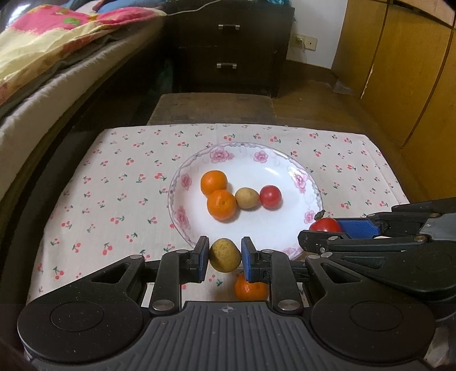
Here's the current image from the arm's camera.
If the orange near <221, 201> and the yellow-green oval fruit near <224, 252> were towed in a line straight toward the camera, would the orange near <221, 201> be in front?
No.
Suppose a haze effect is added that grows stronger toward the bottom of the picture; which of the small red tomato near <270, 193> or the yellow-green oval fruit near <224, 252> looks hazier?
The yellow-green oval fruit.
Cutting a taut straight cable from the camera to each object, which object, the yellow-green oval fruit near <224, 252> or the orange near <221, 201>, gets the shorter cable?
The yellow-green oval fruit.
